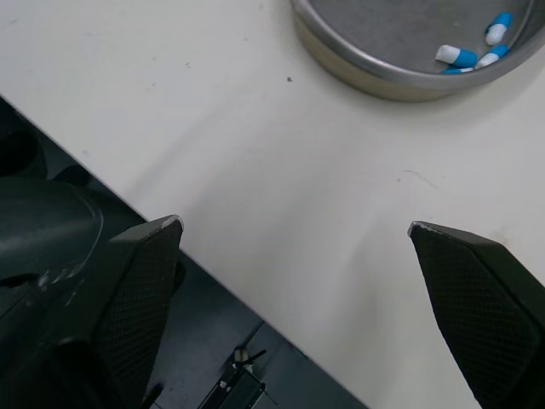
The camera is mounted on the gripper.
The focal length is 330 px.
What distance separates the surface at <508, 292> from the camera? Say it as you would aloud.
Six centimetres
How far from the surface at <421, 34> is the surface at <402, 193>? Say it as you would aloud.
Nine centimetres
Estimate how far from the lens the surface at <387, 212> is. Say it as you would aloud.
Fourteen centimetres
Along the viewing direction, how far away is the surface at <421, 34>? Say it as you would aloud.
Sixteen centimetres
